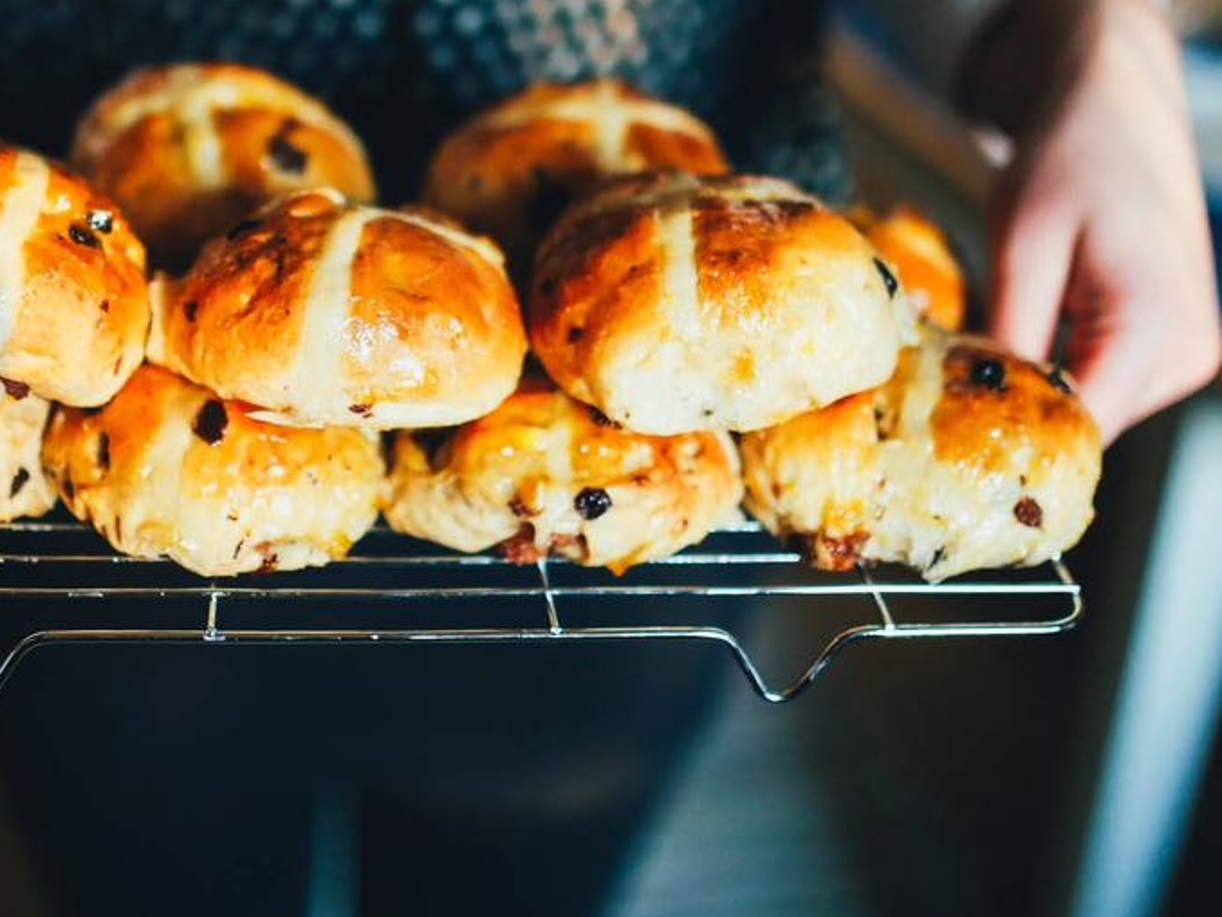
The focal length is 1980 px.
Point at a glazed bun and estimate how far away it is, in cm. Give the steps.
Location: (345, 316)
Opposite edges: (159, 304), (520, 331)
Size in the image = sqrt((520 - 159)^2 + (331 - 304)^2) = 362 px
True size: about 8.1 cm
Depth = focal length * true size / size in the image = 1980 * 8.1 / 362 = 44.3 cm
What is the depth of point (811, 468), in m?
0.466
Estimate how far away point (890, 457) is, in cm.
46.5
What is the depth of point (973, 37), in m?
0.567
